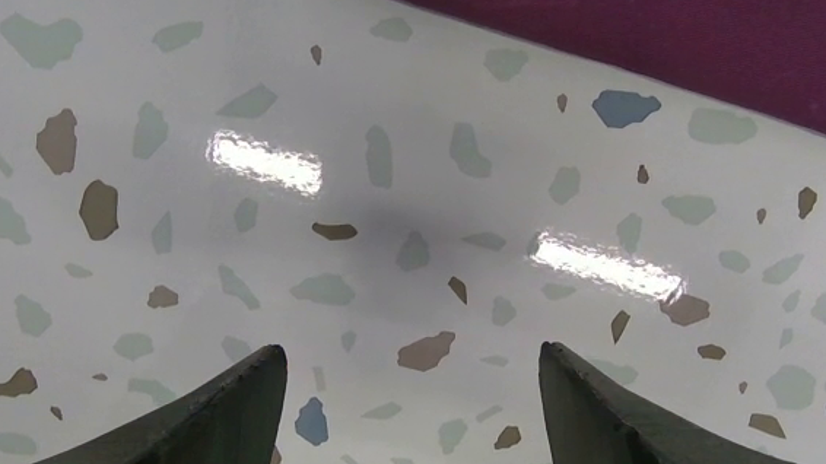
My fingers vs the purple cloth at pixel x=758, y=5: how far apart, left to right? (Unit: millimeters) Roughly is fine.
Estimate: 93 mm to the right.
Suppose you drive the end effector forward by 200 mm. Would you still come up short of the purple cloth?
nope
